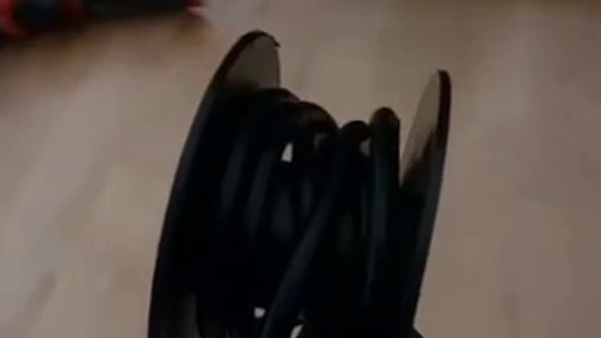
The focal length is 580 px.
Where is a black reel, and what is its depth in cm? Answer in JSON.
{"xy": [303, 213], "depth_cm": 9.7}
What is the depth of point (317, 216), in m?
0.094
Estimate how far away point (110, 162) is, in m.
0.316
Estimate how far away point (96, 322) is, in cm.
26.6
